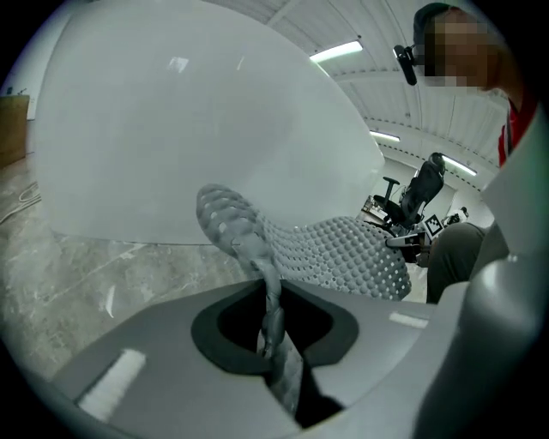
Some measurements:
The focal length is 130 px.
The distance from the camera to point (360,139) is 0.440 meters.
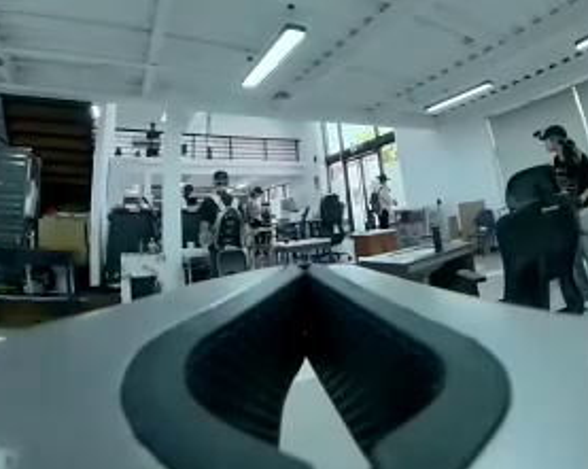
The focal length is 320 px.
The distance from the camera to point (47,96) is 3.137 meters.
